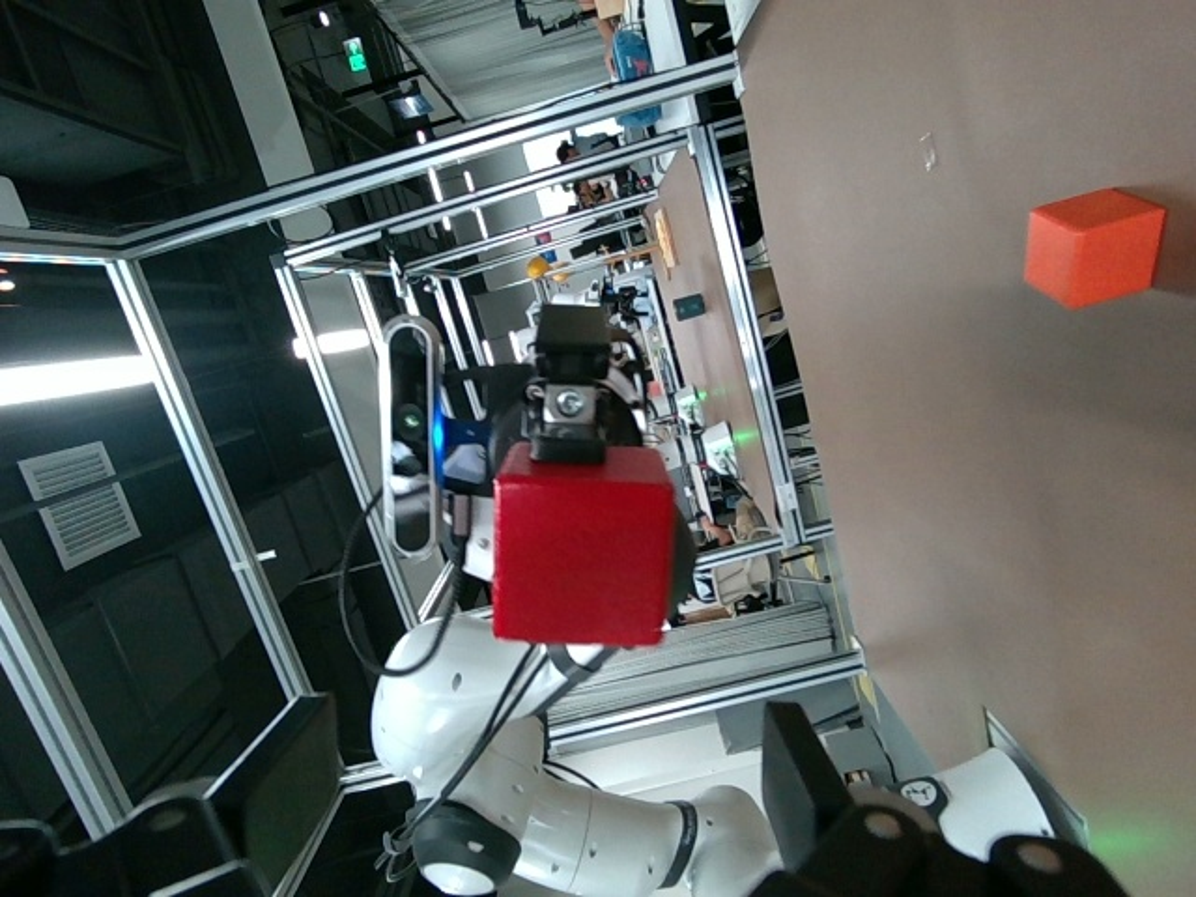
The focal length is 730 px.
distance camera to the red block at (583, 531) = 10in
